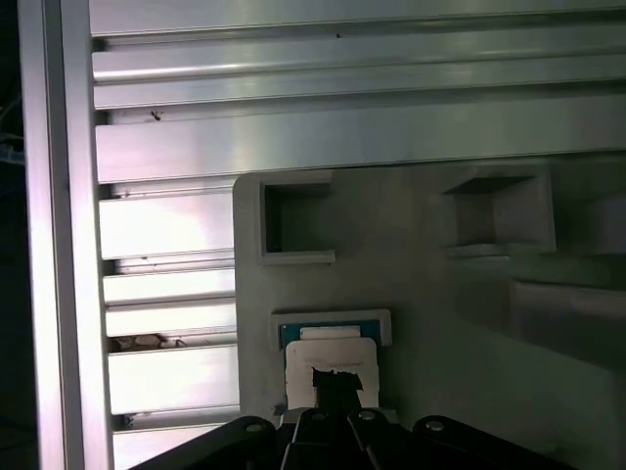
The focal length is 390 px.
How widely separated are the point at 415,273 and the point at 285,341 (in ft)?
0.242

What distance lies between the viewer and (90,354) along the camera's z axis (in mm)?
198

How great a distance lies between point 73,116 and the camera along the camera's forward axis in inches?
7.98

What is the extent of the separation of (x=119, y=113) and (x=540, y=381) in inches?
10.36

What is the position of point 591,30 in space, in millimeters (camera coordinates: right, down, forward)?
(156, -117, 213)

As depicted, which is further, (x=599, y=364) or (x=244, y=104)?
(x=244, y=104)

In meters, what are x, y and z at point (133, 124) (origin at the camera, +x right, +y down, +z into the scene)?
(-0.094, -0.061, 0.203)

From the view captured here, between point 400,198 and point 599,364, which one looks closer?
point 599,364

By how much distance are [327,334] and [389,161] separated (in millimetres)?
96

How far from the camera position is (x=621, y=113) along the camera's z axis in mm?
212

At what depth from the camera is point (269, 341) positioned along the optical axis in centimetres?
18.5

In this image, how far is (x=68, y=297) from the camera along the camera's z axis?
0.200 metres

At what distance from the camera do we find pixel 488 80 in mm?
211

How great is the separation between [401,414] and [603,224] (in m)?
0.135

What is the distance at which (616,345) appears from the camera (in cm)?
13.6

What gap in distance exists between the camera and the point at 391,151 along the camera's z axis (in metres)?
0.206

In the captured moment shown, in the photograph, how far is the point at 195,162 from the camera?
0.667ft

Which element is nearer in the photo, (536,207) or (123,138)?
(536,207)

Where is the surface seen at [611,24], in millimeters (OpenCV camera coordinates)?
(167, -120, 214)

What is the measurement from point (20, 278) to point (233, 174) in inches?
40.86

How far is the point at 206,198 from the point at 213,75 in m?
0.066
